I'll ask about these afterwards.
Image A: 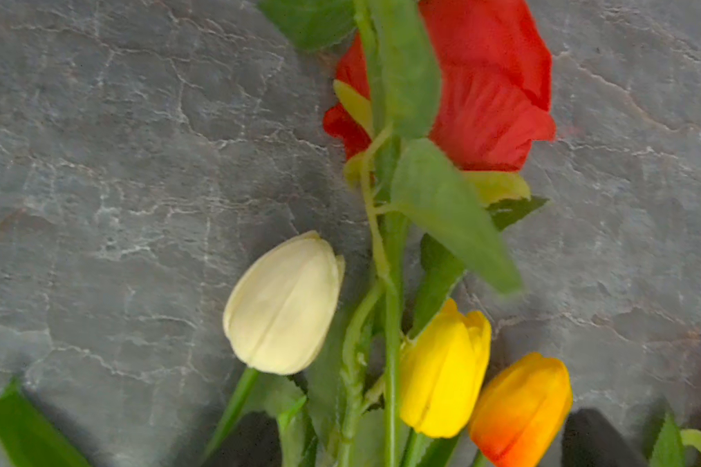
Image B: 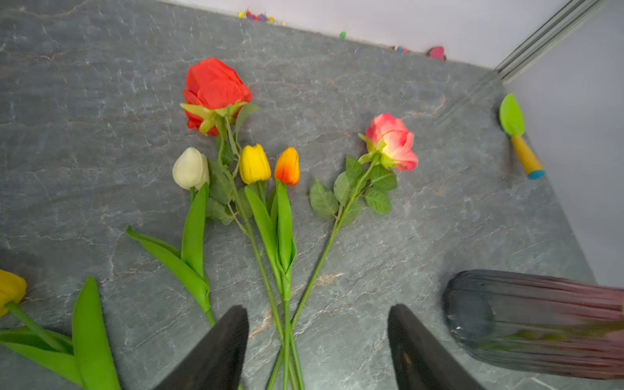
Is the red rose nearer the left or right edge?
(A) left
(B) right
(A)
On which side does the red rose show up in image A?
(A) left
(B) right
(B)
